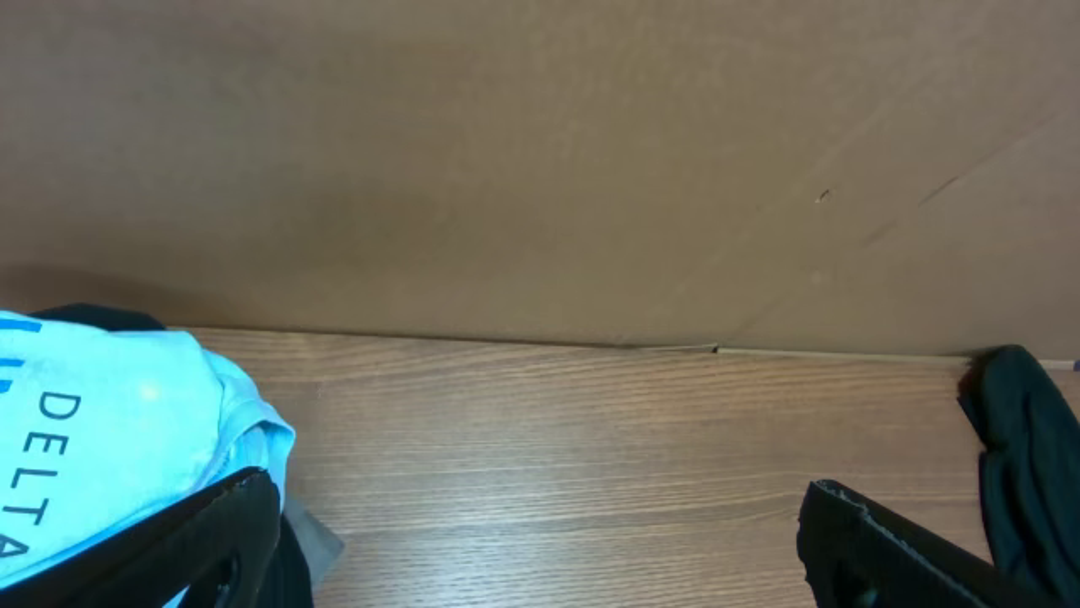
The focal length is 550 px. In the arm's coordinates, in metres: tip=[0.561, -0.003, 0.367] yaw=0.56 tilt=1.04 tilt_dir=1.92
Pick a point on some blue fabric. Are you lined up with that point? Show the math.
Blue fabric: pixel (137, 416)
Spot straight below the gripper: (368, 601)
Offset right in the image ≈ -0.135 m
Offset up in the image ≈ 0.072 m
Image right, in the arm's axes = (cos(yaw), sin(yaw)) = (cos(0.56), sin(0.56)) = (0.847, 0.531)
Image up, in the arm's axes = (-sin(yaw), cos(yaw)) = (-0.531, 0.847)
Move = offset right × image right + offset up × image up = -0.135 × (0.847, 0.531) + 0.072 × (-0.531, 0.847) = (-0.153, -0.011) m
Goal = tip + move = (0.561, -0.003) + (-0.153, -0.011) = (0.408, -0.014) m
Distance to move = √((-0.153)² + (-0.011)²) = 0.153 m
Lined up (within 0.02 m)? 0.153 ≥ 0.02, so no
